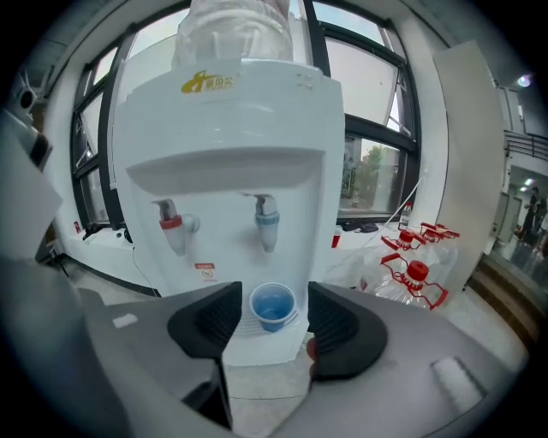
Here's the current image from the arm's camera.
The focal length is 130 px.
red tap pixel	(171, 224)
can see the blue tap	true
pixel (324, 231)/pixel (195, 269) farther from lens	pixel (195, 269)
pixel (376, 148)/pixel (359, 245) farther from lens	pixel (376, 148)
